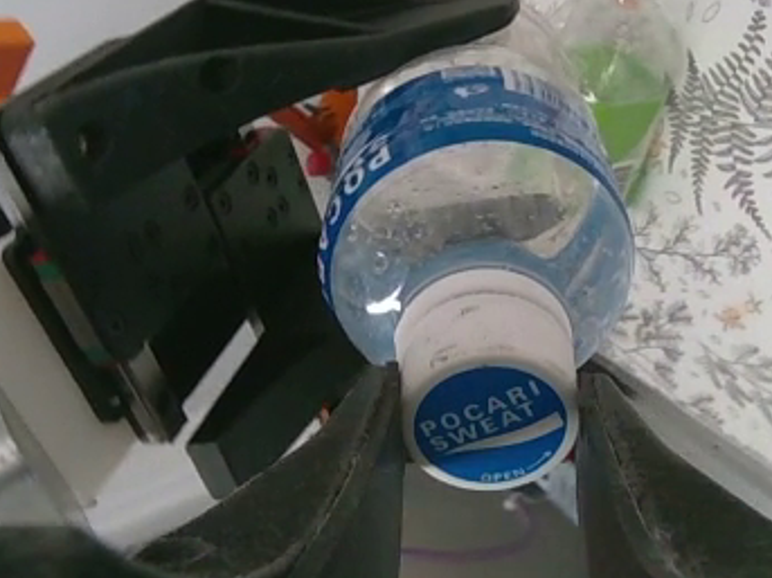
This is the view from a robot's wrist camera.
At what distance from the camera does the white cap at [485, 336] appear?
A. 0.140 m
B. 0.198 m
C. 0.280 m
A
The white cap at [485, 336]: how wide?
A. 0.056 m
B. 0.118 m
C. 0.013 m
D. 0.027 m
D
